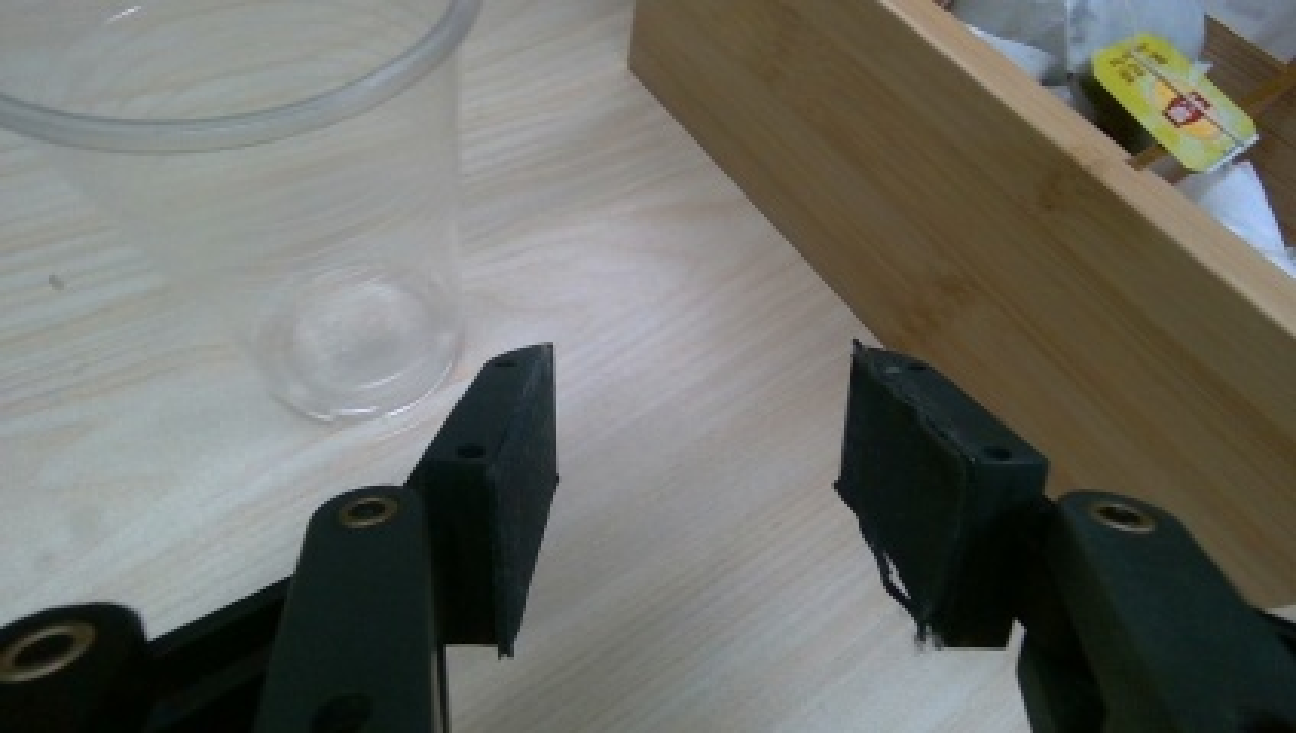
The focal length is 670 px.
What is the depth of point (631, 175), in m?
0.21
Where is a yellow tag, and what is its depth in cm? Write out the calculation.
Location: (1193, 120)
Edges: (1118, 43), (1232, 158)
Size in the image = √((1232 − 1118)² + (158 − 43)²) = 162 px
Physical size ≈ 3.2 cm
Depth = focal length × physical size / size in the image = 670 × 3.2 / 162 = 13.2 cm
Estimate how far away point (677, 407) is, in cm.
17.1
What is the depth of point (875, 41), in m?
0.15
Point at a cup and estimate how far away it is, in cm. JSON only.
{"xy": [246, 120], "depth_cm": 7.5}
